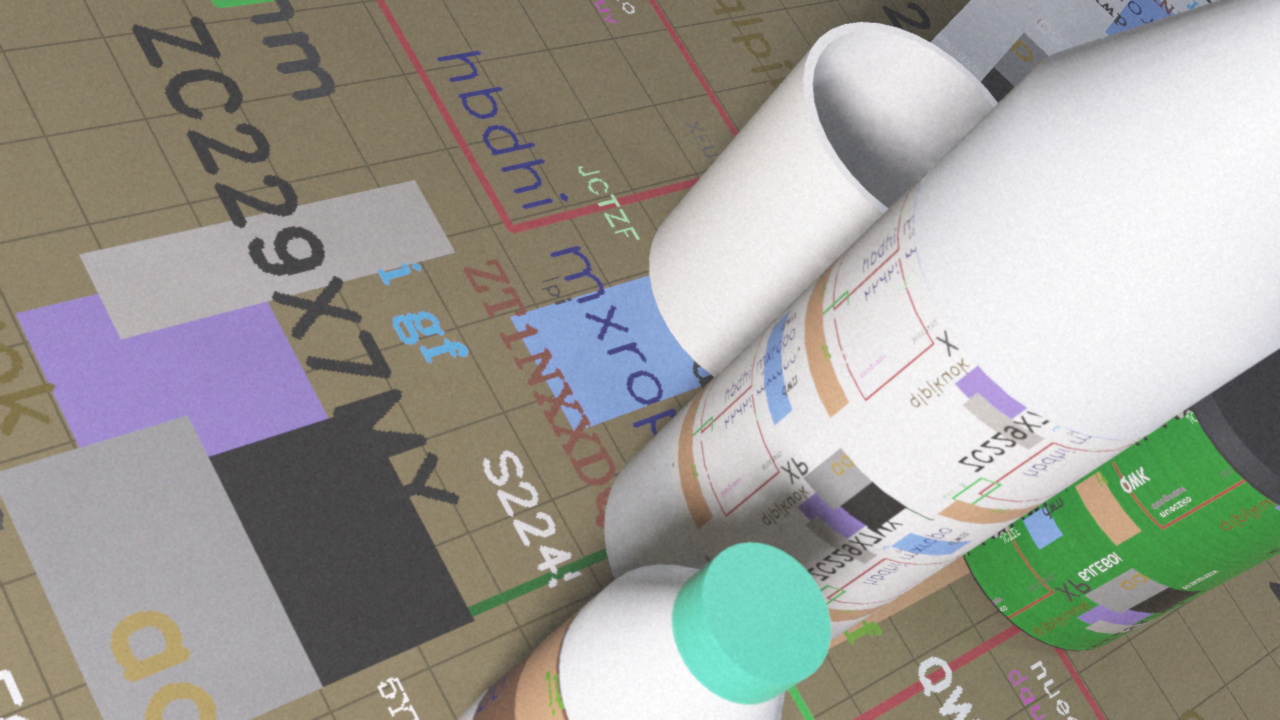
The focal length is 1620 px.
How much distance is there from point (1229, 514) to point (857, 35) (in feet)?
0.560

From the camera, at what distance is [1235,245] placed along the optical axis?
0.299 metres

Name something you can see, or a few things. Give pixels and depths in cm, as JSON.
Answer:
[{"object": "bottle", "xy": [675, 646], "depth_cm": 32.8}]

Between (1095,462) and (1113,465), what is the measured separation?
0.357ft

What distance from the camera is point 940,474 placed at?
1.175ft

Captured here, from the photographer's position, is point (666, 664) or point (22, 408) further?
point (22, 408)

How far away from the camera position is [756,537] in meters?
0.401

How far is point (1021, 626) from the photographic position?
504 millimetres

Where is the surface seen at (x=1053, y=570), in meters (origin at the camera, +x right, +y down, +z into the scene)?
(0.124, 0.063, 0.484)

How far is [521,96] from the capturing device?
52.5 cm

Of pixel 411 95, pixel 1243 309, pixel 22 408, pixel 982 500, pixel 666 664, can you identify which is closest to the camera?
pixel 1243 309

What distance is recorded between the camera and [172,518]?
0.397m

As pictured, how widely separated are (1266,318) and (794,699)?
195 millimetres

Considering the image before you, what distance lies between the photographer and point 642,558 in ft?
1.434

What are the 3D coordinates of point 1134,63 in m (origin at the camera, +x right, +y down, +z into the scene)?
(0.094, -0.057, 0.308)

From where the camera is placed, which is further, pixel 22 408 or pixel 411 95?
pixel 411 95

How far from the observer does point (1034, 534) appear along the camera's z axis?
485mm

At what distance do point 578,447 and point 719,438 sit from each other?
71mm
